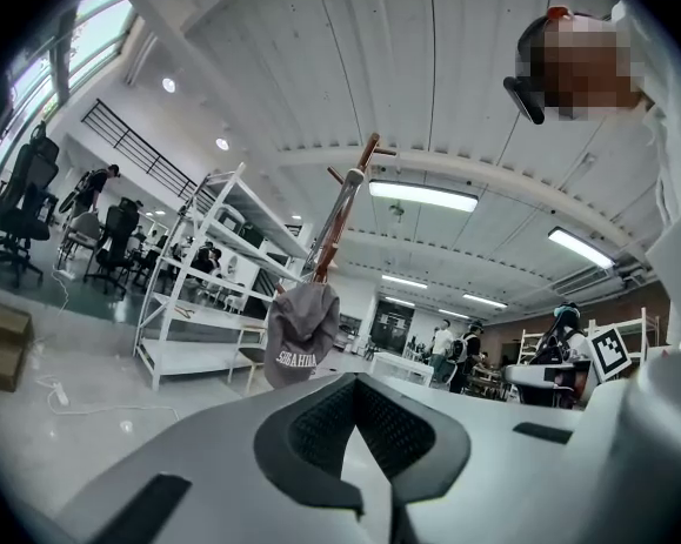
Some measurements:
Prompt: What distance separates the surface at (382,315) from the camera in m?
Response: about 5.34 m

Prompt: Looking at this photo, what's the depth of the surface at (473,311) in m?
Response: about 4.76 m

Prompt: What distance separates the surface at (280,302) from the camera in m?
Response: about 0.35 m

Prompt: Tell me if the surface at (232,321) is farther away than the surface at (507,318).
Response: no

